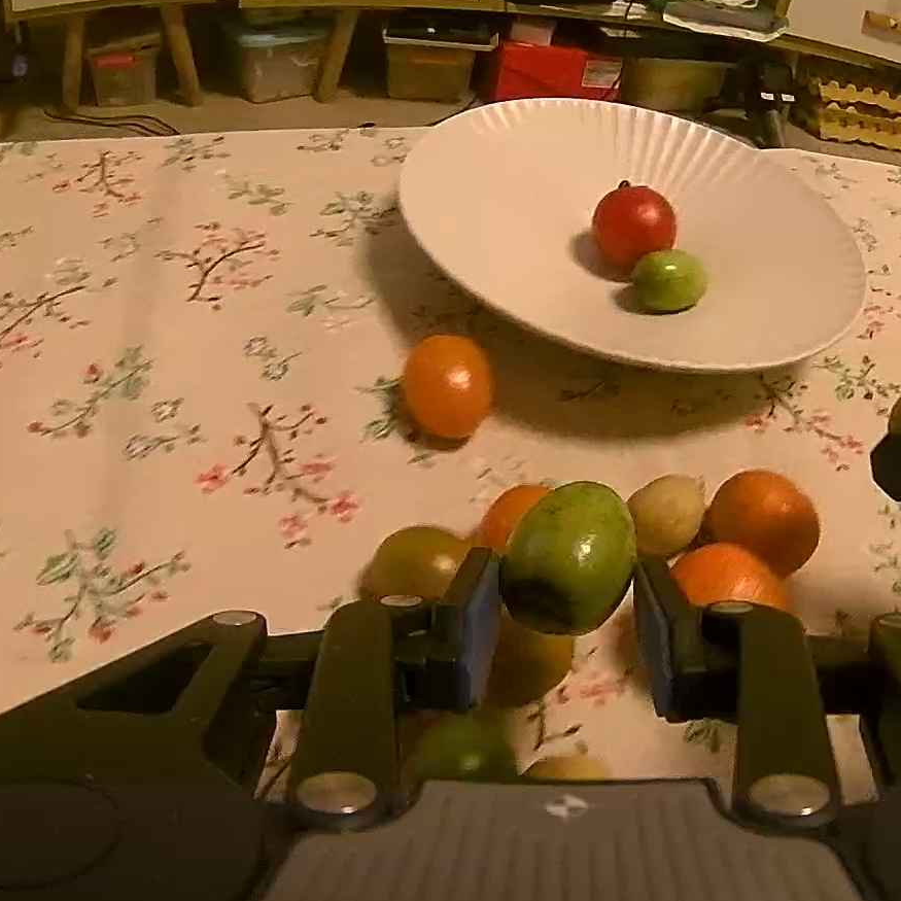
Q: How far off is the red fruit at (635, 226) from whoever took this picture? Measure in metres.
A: 0.334
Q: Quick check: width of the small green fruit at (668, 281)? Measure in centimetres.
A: 3.4
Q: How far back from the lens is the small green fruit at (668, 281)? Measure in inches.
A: 12.5
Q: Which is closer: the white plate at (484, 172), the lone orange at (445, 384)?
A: lone orange
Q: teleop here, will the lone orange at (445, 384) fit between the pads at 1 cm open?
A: No
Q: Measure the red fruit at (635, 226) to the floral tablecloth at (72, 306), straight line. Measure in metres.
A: 0.247
